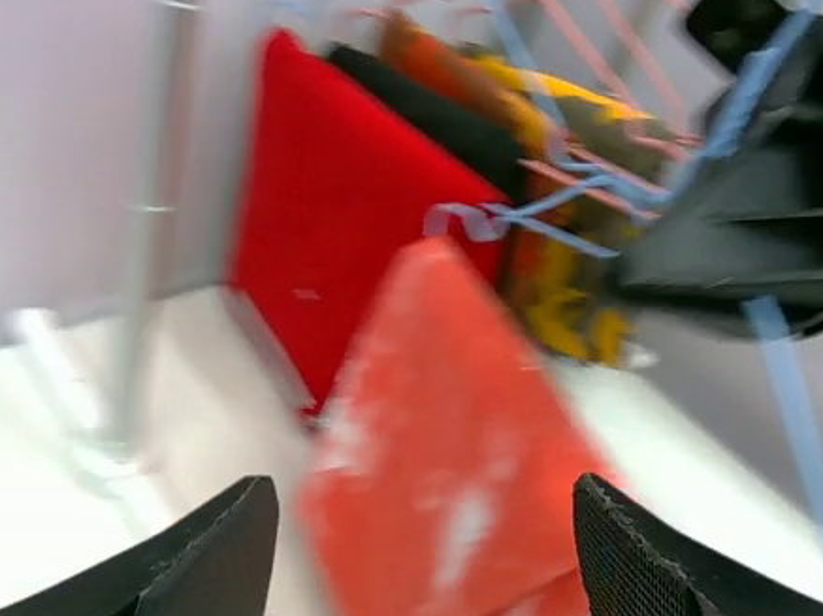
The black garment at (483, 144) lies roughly 43.9 cm from the fingertips.
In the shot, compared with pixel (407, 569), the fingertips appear higher.
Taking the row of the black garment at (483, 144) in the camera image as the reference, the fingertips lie below it.
